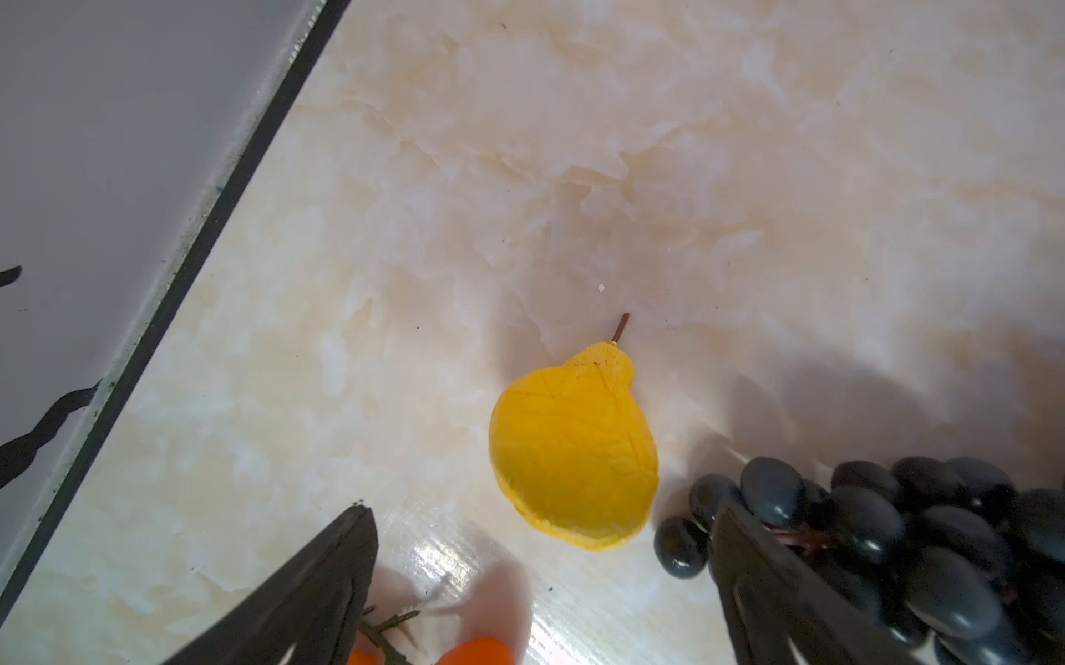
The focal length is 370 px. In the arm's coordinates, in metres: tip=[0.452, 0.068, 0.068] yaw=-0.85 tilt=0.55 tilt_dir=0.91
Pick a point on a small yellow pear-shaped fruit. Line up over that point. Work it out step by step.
Small yellow pear-shaped fruit: pixel (570, 449)
Where the gripper would land: (538, 526)
Gap right in the picture ≈ 0.009 m
Gap up in the picture ≈ 0.019 m
Picture right, in the arm's axes = (cos(yaw), sin(yaw)) = (cos(-0.85), sin(-0.85)) = (0.660, -0.751)
Picture up, in the arm's axes = (-sin(yaw), cos(yaw)) = (0.751, 0.660)
Move = gap right × picture right + gap up × picture up = 0.009 × (0.660, -0.751) + 0.019 × (0.751, 0.660) = (0.020, 0.006) m
Goal = tip + move = (0.452, 0.068) + (0.020, 0.006) = (0.472, 0.074) m
Distance to move = √(0.020² + 0.006²) = 0.021 m
Lined up to begin with (within 0.02 m)? 0.021 ≥ 0.02, so no
